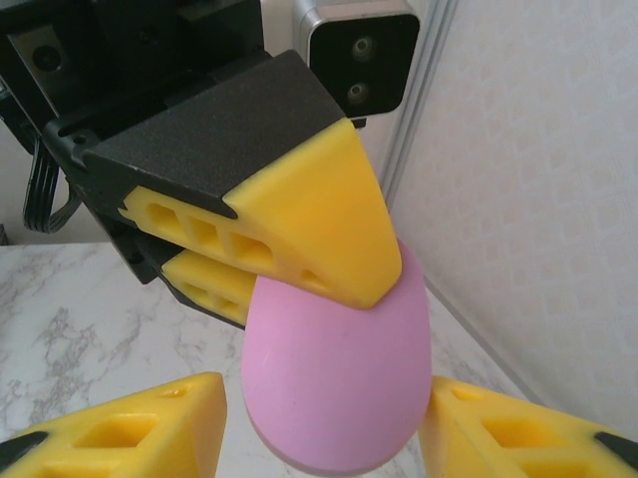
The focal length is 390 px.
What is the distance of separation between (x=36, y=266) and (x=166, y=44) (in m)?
0.606

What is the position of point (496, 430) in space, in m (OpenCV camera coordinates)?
(0.032, 0.034, 0.070)

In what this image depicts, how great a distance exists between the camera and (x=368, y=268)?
0.084 metres

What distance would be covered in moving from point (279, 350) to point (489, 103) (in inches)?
26.16

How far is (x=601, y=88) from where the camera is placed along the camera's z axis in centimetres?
47.2

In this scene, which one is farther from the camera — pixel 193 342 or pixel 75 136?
pixel 193 342

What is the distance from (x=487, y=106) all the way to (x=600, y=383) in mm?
433

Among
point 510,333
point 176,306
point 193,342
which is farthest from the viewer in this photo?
point 510,333

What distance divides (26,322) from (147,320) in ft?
0.467

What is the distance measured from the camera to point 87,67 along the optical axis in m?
0.104

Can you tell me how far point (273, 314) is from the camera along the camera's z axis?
0.282 feet

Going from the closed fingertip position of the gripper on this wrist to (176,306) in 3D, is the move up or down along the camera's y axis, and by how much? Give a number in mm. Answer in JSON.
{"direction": "down", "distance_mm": 58}

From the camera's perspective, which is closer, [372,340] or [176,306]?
[372,340]

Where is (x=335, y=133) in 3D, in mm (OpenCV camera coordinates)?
(3, -22, 81)

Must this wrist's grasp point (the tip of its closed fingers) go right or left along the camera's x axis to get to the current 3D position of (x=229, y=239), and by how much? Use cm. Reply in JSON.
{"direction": "left", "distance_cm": 2.0}

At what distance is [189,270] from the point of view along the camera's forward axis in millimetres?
120

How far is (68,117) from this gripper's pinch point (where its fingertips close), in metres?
0.096

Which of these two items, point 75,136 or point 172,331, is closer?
point 75,136

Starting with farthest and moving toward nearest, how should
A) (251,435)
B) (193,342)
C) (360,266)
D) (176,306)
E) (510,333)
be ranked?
(510,333) > (176,306) > (193,342) > (251,435) > (360,266)

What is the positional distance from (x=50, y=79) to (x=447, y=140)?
713 mm

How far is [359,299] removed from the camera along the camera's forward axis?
0.275 ft

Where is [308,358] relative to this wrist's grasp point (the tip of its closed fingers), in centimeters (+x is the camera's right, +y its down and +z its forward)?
(-0.3, -1.2, -1.2)

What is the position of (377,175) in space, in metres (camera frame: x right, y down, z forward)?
(0.130, -0.148, 0.878)

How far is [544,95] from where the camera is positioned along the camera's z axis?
0.540m

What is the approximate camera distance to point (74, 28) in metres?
0.097

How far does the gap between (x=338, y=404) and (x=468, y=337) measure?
62.0cm

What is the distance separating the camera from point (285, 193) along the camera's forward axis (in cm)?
7.5
